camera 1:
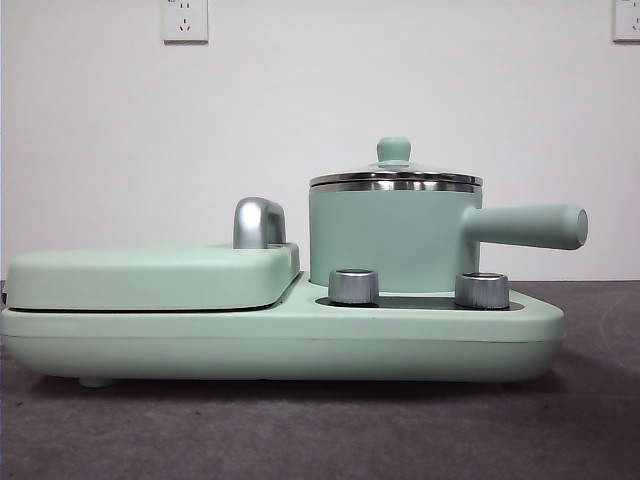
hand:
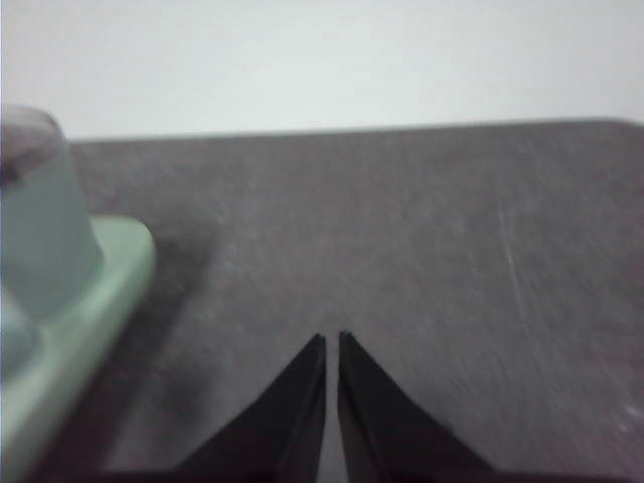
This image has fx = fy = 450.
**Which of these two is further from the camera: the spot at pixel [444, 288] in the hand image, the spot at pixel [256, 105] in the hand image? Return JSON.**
{"estimate": "spot at pixel [256, 105] in the hand image"}

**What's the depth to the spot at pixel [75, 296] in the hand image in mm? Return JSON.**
{"estimate_mm": 265}

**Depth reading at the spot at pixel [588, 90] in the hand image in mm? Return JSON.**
{"estimate_mm": 649}

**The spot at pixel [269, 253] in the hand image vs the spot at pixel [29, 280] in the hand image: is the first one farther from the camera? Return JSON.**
{"estimate": true}

